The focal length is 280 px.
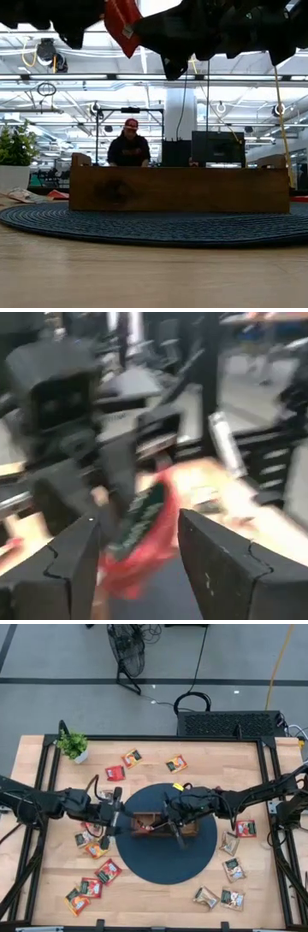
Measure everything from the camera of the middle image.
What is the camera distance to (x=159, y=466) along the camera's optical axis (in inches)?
9.62

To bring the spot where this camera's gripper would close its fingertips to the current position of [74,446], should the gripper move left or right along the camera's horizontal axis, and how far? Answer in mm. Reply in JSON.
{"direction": "left", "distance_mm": 48}

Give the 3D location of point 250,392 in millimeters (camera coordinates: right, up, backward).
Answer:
(1263, 977, -3942)

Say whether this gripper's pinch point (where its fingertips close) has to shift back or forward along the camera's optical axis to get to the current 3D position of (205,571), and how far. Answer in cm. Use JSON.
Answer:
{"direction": "back", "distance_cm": 2.5}

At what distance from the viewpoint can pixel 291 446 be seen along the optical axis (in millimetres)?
736

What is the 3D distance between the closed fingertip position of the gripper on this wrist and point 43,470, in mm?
80

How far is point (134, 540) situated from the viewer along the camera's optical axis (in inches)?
5.07

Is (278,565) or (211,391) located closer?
(278,565)

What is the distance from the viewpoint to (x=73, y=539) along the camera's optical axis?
0.248 ft

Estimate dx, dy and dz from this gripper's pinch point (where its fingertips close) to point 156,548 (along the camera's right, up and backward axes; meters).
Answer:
(0.008, -0.017, -0.016)

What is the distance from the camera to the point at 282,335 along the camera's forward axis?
12.701ft

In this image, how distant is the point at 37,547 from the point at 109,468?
31.7 cm

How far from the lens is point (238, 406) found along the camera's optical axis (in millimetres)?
3471

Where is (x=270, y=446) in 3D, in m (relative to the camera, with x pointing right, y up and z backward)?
(0.273, 0.048, -0.713)

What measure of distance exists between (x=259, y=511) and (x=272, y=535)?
2.25 inches

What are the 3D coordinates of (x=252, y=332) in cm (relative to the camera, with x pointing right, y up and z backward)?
(145.4, 199.3, -441.6)

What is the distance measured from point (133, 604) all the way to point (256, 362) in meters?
4.822

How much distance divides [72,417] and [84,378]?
3.0 centimetres

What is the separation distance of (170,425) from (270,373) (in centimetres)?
459.5

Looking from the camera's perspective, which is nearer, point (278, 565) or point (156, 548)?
point (278, 565)

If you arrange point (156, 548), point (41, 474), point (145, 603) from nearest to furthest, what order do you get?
point (156, 548) → point (41, 474) → point (145, 603)

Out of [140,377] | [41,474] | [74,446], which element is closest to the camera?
[41,474]

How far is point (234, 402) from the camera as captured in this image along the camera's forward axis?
12.005 feet

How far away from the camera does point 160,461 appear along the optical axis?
0.244 m

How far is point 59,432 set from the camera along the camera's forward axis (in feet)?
0.611

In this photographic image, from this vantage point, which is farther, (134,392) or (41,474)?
(134,392)
